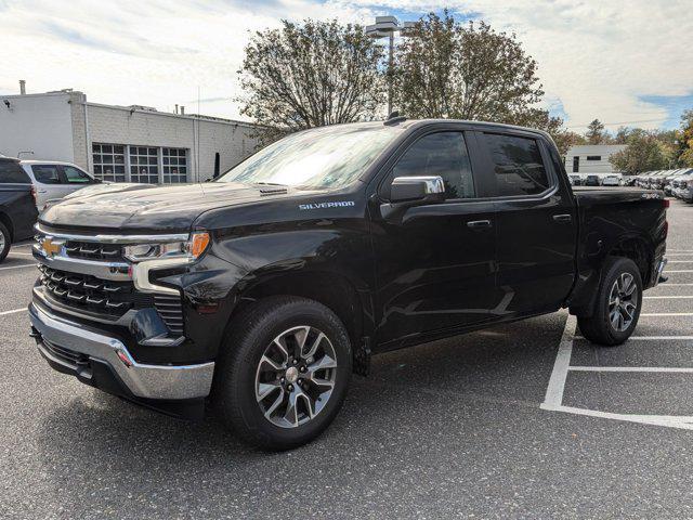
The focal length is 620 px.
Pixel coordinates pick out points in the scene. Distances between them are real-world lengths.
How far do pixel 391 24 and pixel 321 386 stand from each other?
25.3 meters

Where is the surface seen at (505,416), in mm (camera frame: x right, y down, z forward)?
(1028, 1014, 4023)

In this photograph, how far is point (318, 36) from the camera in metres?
26.5

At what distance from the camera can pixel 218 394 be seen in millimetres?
3234

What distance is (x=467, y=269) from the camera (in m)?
4.25

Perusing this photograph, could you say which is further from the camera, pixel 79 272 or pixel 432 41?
pixel 432 41

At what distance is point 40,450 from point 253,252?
1662 mm

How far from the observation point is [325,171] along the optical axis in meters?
4.07

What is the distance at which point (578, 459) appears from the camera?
3410mm

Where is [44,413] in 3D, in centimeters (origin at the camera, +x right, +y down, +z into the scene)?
(-193, 98, 398)

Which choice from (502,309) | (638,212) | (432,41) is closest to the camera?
(502,309)

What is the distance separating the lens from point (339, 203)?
11.9 feet

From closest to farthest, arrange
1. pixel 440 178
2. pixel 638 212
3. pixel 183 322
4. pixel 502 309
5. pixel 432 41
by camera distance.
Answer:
pixel 183 322 < pixel 440 178 < pixel 502 309 < pixel 638 212 < pixel 432 41

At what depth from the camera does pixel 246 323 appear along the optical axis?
3268 mm

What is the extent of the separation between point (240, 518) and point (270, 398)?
734mm

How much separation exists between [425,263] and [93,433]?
7.45ft

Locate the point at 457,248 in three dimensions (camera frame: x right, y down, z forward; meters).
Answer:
(0.75, -0.08, 4.18)

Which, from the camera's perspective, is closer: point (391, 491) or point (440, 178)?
point (391, 491)

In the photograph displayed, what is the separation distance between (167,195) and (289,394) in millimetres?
1355

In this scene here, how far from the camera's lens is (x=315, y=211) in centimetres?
351

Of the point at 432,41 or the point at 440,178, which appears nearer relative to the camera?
the point at 440,178

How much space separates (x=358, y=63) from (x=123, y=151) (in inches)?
428

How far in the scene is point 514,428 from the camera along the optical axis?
3830 millimetres
